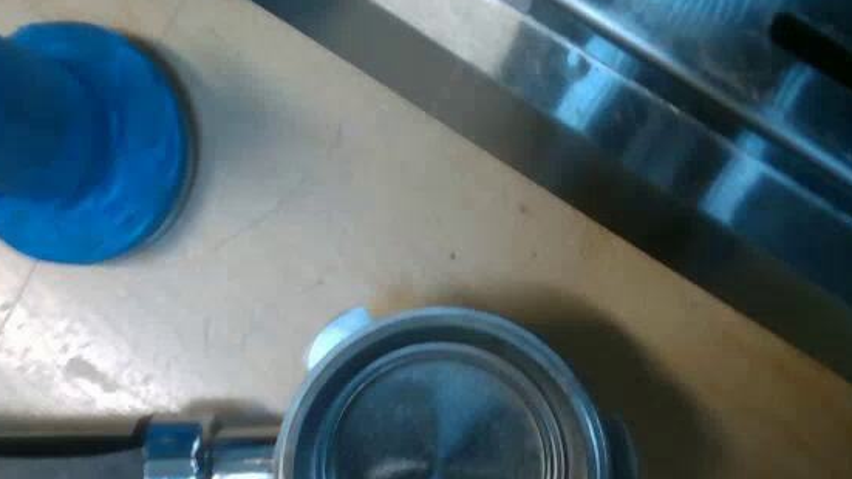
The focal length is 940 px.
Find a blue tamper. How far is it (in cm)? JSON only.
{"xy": [57, 125], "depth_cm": 16.7}
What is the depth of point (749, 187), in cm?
14.7
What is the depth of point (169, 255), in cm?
20.8
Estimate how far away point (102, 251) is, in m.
0.20
